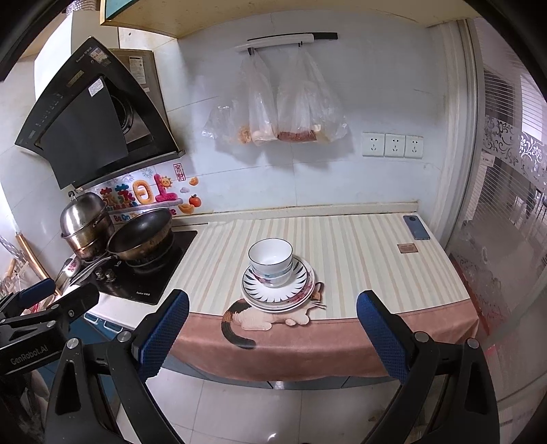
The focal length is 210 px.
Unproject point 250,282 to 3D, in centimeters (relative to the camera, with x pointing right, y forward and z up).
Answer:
(-6.8, 61.1, -15.8)

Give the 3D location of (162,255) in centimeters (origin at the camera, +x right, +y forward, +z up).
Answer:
(-44.0, 75.4, -10.3)

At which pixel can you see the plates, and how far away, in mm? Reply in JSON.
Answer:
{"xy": [278, 290], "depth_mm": 580}

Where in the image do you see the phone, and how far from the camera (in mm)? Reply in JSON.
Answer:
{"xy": [416, 227], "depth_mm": 751}

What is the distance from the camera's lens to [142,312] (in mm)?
591

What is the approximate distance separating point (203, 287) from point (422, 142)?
3.312 ft

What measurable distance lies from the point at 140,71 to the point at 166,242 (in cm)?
68.2

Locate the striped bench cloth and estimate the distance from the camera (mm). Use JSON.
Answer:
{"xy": [359, 266], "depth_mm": 650}

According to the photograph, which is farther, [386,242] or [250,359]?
[386,242]

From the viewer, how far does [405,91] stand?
1.795ft

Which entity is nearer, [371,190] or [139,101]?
[139,101]

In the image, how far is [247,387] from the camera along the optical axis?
0.986 meters

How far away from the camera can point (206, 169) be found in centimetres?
84.6

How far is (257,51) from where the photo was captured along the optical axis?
0.529m

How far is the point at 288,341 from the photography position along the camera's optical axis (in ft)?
1.594

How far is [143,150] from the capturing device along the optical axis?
68.9cm

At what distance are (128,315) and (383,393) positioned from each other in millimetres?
1317

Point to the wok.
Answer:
(142, 236)

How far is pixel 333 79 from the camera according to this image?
57.6cm

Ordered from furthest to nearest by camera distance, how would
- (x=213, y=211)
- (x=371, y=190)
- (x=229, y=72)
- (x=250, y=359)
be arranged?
1. (x=213, y=211)
2. (x=371, y=190)
3. (x=229, y=72)
4. (x=250, y=359)

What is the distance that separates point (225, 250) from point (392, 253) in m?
0.631
